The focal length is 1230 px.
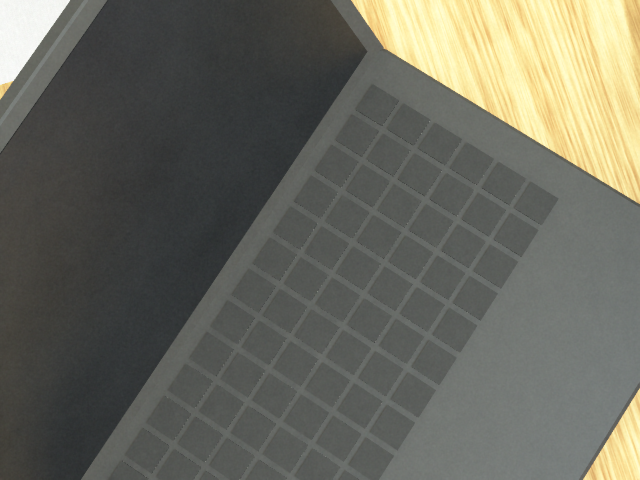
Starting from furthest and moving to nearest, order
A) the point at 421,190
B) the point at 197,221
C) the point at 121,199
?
the point at 421,190
the point at 197,221
the point at 121,199

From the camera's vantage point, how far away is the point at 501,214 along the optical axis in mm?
619

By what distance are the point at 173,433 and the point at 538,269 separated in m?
0.199

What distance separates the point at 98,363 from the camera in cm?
57.3

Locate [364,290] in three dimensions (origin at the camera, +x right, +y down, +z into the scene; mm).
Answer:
(22, 25, 618)

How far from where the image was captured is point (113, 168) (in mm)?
523

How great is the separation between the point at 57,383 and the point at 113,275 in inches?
2.18

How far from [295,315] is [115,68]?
0.573ft

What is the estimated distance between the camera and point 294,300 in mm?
618

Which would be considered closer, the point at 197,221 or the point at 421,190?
the point at 197,221

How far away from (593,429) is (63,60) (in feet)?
1.013

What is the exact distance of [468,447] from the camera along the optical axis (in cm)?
60.2

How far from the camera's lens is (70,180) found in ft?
1.661

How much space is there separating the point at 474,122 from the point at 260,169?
114mm

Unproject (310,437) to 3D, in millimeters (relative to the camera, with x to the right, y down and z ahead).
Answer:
(-5, 97, 606)

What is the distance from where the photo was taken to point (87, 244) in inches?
20.91

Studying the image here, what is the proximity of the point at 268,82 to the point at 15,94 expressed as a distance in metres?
0.144

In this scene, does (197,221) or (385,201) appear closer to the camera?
(197,221)

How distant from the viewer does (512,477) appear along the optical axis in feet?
1.965

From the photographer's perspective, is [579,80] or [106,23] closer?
[106,23]

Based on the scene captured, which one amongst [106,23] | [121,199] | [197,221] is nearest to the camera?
[106,23]

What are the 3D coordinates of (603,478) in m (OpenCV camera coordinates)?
(0.140, 0.117, 0.608)

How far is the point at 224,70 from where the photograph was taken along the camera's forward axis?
550mm
